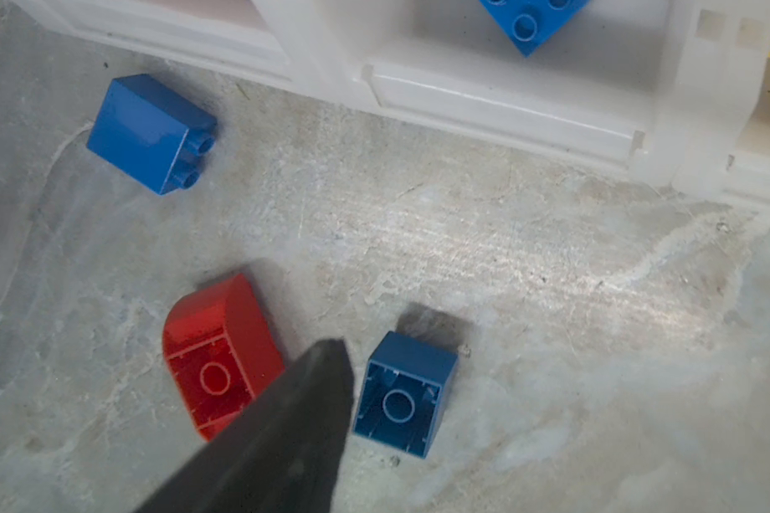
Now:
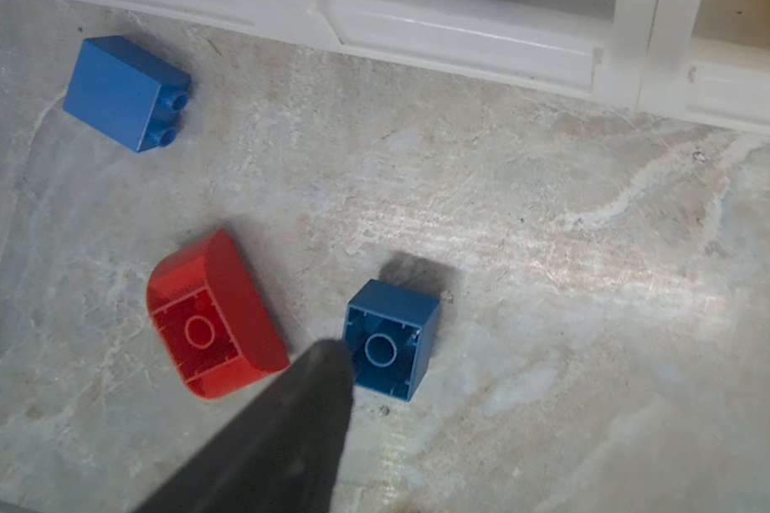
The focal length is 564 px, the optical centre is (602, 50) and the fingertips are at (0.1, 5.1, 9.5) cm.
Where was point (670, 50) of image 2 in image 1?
[712, 141]
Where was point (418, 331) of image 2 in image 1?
[437, 389]
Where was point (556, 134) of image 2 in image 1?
[582, 197]
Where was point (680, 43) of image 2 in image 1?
[724, 136]
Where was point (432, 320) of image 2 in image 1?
[450, 376]
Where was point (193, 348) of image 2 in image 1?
[207, 394]
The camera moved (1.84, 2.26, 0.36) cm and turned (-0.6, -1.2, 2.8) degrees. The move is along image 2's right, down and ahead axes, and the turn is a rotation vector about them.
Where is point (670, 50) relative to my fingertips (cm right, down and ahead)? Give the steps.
Same point in image 1: (712, 141)
Lens distortion: small
With the camera's turn undone = (712, 141) rotated by (0.6, 1.2, -2.8) degrees = (728, 130)
Parallax in y = 130 - 50 = 80 px
Pixels from centre = 130 - 50 = 80 px
Depth = (focal length * move down - pixels from centre * move ahead) / parallax = (564 * 2.26 - 80 * 0.36) / 80 = (1274.64 - 28.8) / 80 = 1245.84 / 80 = 15.6 cm
Right of the camera = (x - centre x) * depth / focal length = (670 - 602) * 15.6 / 564 = 1.9 cm
Down from the camera = (y - centre y) * depth / focal length = (50 - 50) * 15.6 / 564 = 0.0 cm
Offset = (right, down, depth) - fingertips = (1.9, 0.0, 15.6) - (0.1, 5.1, 9.5) = (1.8, -5.1, 6.1) cm
Would the fingertips close on that exact spot? no
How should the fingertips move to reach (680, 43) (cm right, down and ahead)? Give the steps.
Same point in image 1: (724, 136)
Lens distortion: small
With the camera's turn undone = (724, 136) rotated by (0.6, 1.2, -2.8) degrees = (740, 124)
Parallax in y = 124 - 43 = 81 px
Pixels from centre = 124 - 50 = 74 px
Depth = (focal length * move down - pixels from centre * move ahead) / parallax = (564 * 2.26 - 74 * 0.36) / 81 = (1274.64 - 26.64) / 81 = 1248 / 81 = 15.4 cm
Right of the camera = (x - centre x) * depth / focal length = (680 - 602) * 15.4 / 564 = 2.1 cm
Down from the camera = (y - centre y) * depth / focal length = (43 - 50) * 15.4 / 564 = -0.2 cm
Offset = (right, down, depth) - fingertips = (2.1, -0.2, 15.4) - (0.1, 5.1, 9.5) = (2.0, -5.3, 5.9) cm
Would the fingertips close on that exact spot? no
